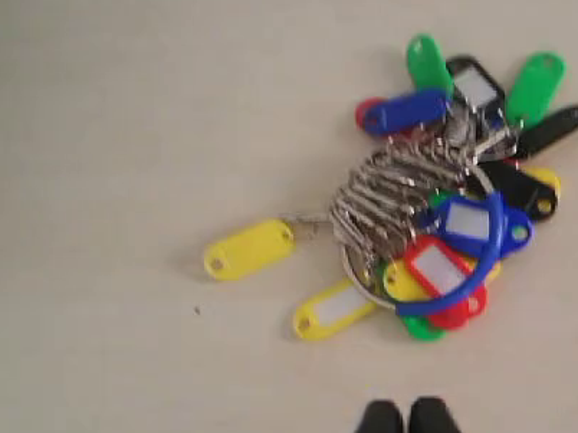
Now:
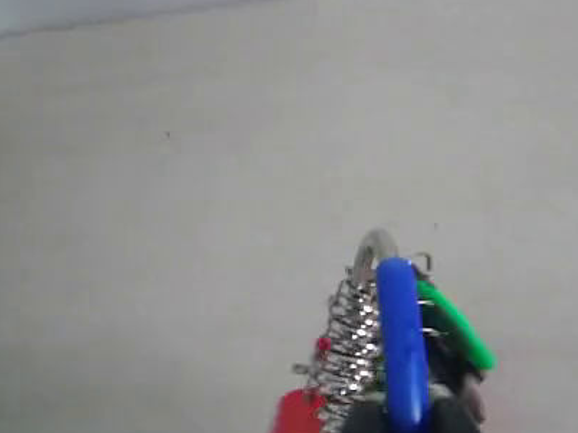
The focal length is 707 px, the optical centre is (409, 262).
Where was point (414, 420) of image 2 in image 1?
on the gripper
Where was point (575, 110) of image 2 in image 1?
out of view
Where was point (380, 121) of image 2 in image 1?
out of view
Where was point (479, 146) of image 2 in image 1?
out of view
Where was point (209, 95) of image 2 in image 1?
out of view
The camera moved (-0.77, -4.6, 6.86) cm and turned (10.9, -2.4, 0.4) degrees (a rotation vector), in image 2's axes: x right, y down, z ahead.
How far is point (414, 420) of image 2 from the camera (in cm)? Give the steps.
Same point in image 1: it moves with the camera, so can't triangulate
Depth by eye ~ 10.6 cm
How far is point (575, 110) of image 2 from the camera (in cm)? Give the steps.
Same point in image 1: out of view, so can't triangulate
Depth by eye ~ 36.0 cm
